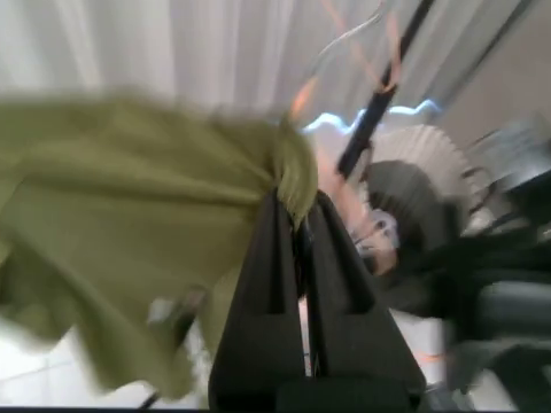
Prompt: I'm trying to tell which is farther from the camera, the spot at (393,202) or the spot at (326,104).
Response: the spot at (326,104)

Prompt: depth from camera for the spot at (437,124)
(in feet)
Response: 5.9ft

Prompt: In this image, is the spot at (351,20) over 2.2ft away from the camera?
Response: yes

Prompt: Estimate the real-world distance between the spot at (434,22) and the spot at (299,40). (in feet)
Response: 1.8ft

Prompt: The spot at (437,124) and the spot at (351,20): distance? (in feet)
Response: 2.4ft

